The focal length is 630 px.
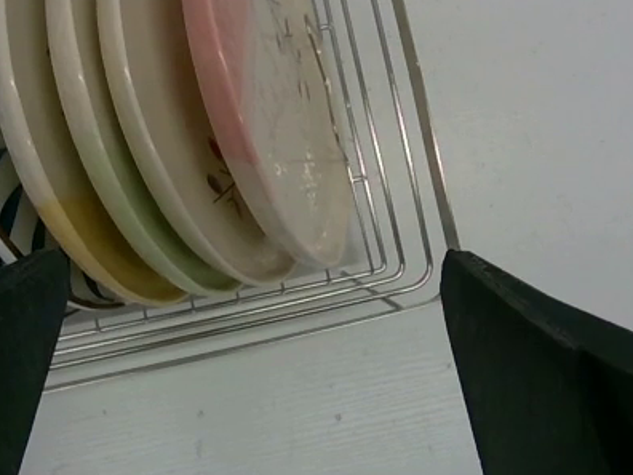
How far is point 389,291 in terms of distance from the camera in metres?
0.442

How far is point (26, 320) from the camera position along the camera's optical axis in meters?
0.126

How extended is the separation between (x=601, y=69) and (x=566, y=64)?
0.029 m

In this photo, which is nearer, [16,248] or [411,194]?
[16,248]

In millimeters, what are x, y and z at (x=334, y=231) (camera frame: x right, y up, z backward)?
(9, 4, -341)

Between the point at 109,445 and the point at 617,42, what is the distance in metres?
0.473

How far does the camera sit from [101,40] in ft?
0.754

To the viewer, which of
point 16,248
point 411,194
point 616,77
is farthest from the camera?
point 616,77

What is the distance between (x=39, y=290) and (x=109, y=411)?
295 mm

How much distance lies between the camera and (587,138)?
1.572 feet

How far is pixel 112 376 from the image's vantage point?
0.402 m

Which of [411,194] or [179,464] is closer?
[179,464]

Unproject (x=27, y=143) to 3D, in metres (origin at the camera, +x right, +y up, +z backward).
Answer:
(-0.103, 0.033, -0.214)

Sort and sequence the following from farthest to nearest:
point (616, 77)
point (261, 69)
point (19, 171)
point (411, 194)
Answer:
point (616, 77) → point (411, 194) → point (261, 69) → point (19, 171)

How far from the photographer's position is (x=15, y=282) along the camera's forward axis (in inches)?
4.76

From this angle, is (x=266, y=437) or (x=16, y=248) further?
(x=266, y=437)

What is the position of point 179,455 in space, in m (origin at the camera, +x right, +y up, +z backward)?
(-0.089, -0.140, -0.408)

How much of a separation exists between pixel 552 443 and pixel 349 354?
0.342 m

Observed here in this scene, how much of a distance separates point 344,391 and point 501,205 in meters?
0.174

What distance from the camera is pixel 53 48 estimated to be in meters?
0.218

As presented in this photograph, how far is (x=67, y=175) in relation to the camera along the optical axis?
9.07 inches

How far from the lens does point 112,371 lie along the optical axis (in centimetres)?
40.2

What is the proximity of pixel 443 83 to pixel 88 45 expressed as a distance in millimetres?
297
